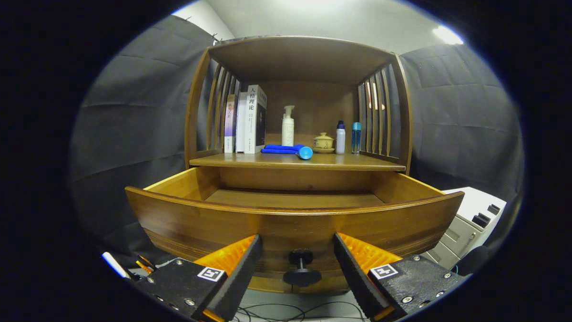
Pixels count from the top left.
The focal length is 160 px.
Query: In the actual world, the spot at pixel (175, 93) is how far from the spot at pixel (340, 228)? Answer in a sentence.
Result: The distance of the spot at pixel (175, 93) from the spot at pixel (340, 228) is about 116.5 cm.
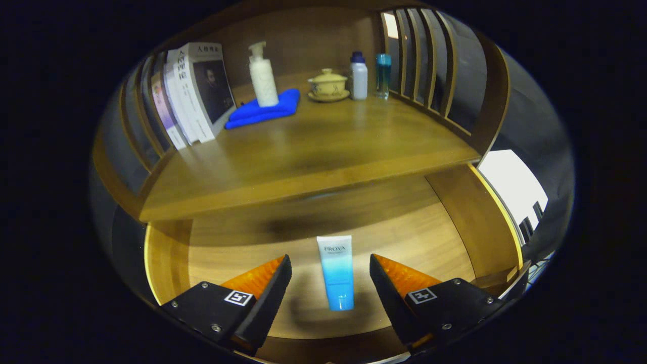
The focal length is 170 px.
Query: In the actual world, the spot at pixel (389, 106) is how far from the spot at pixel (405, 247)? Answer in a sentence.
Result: The distance of the spot at pixel (389, 106) from the spot at pixel (405, 247) is about 30.2 cm.
